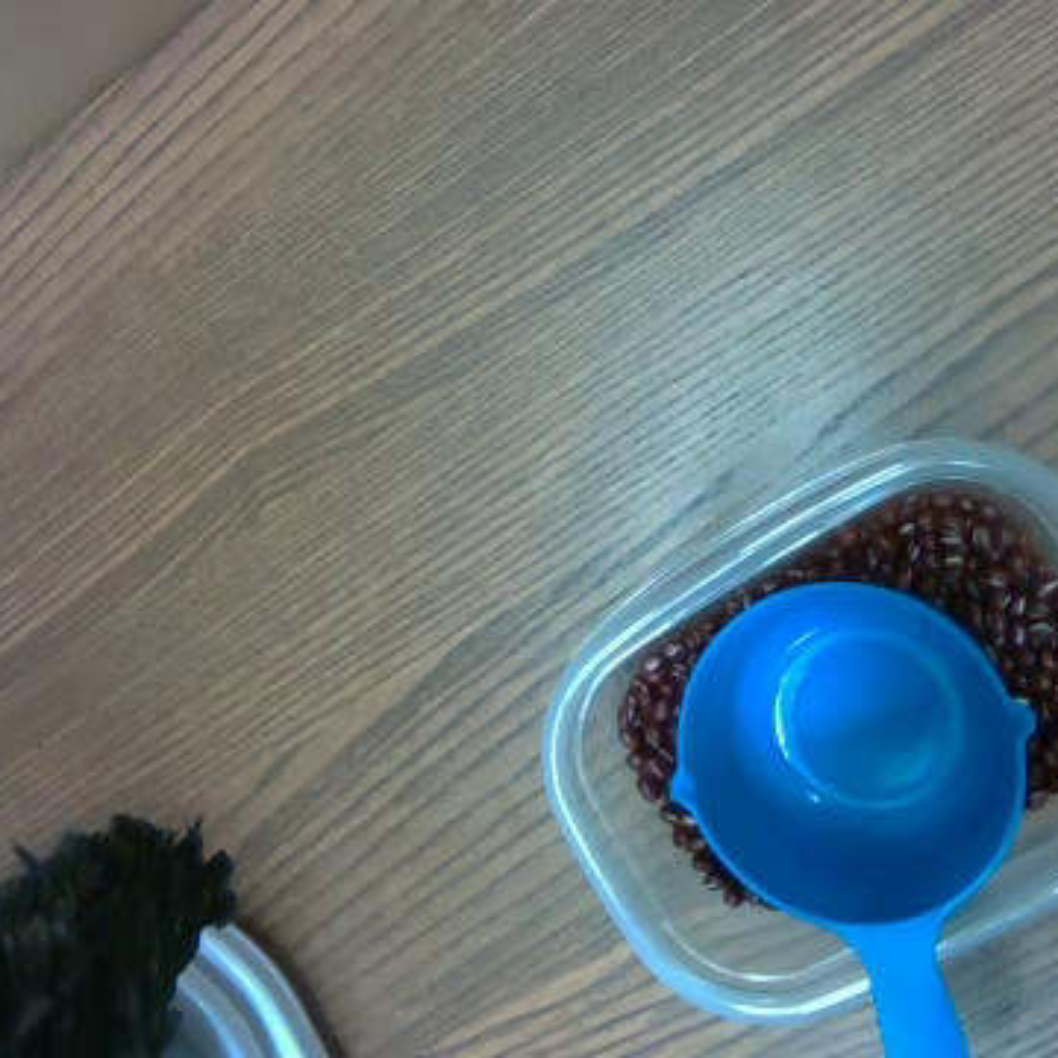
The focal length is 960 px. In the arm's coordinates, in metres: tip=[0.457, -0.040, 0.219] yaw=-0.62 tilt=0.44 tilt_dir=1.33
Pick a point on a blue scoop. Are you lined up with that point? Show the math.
Blue scoop: pixel (853, 718)
Where the gripper would land: (771, 641)
Error right in the image ≈ 0.022 m
Error up in the image ≈ -0.024 m
Image right, in the arm's axes = (cos(yaw), sin(yaw)) = (cos(-0.62), sin(-0.62)) = (0.814, -0.581)
Image up, in the arm's axes = (-sin(yaw), cos(yaw)) = (0.581, 0.814)
Move = error right × image right + error up × image up = 0.022 × (0.814, -0.581) + (-0.024) × (0.581, 0.814) = (0.004, -0.032) m
Target = tip + move = (0.457, -0.040) + (0.004, -0.032) = (0.461, -0.072) m
Distance to move = √(0.004² + (-0.032)²) = 0.032 m
Lined up (within 0.02 m)? 0.032 ≥ 0.02, so no
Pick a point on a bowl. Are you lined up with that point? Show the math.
Bowl: pixel (753, 968)
Where the gripper would land: (771, 641)
Error right in the image ≈ -0.004 m
Error up in the image ≈ -0.089 m
Image right, in the arm's axes = (cos(yaw), sin(yaw)) = (cos(-0.62), sin(-0.62)) = (0.814, -0.581)
Image up, in the arm's axes = (-sin(yaw), cos(yaw)) = (0.581, 0.814)
Move = error right × image right + error up × image up = -0.004 × (0.814, -0.581) + (-0.089) × (0.581, 0.814) = (-0.055, -0.070) m
Target = tip + move = (0.457, -0.040) + (-0.055, -0.070) = (0.402, -0.110) m
Distance to move = √((-0.055)² + (-0.070)²) = 0.089 m
Lined up (within 0.02 m)? 0.089 ≥ 0.02, so no
